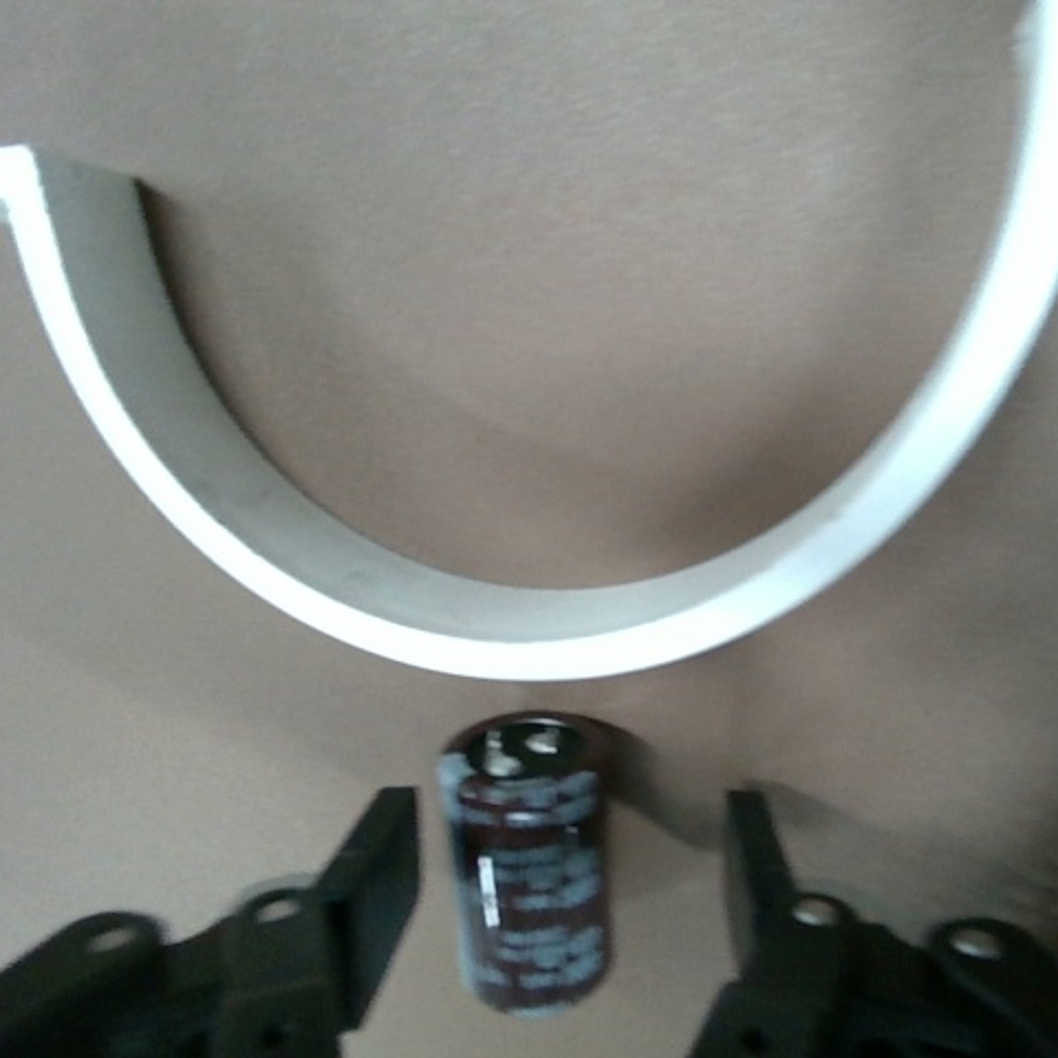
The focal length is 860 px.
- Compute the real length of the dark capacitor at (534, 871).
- about 53 millimeters
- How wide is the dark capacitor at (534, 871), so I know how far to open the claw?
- about 27 millimeters
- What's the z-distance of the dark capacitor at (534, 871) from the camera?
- about 145 millimeters
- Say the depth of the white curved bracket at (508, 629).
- about 141 millimeters
